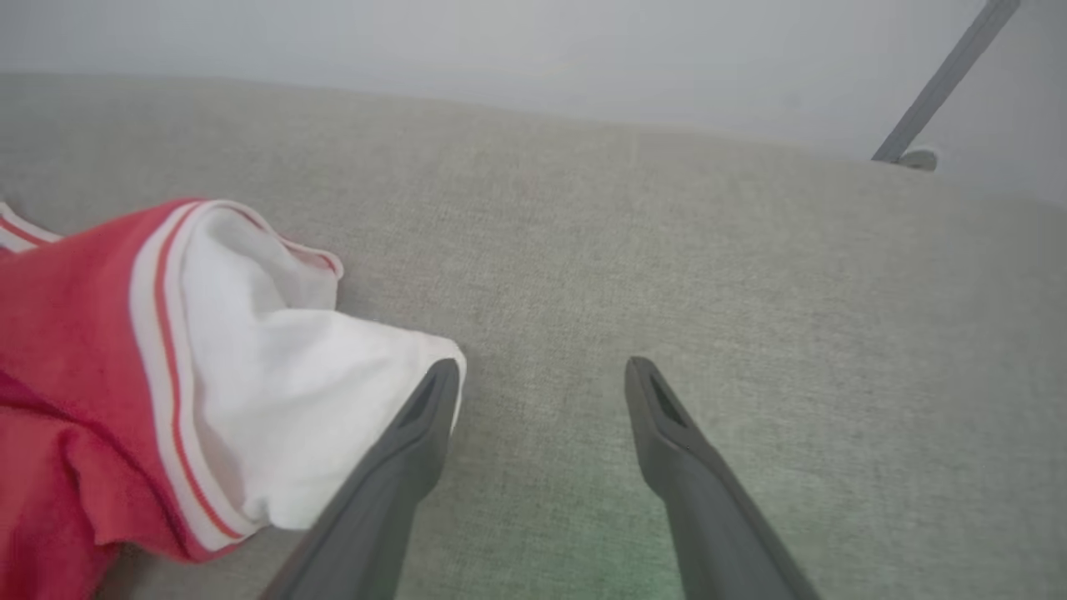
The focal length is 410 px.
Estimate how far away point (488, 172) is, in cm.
23.0
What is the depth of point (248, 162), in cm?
23.2
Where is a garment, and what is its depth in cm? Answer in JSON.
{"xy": [205, 394], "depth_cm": 10.5}
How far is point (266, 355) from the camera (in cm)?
10.4
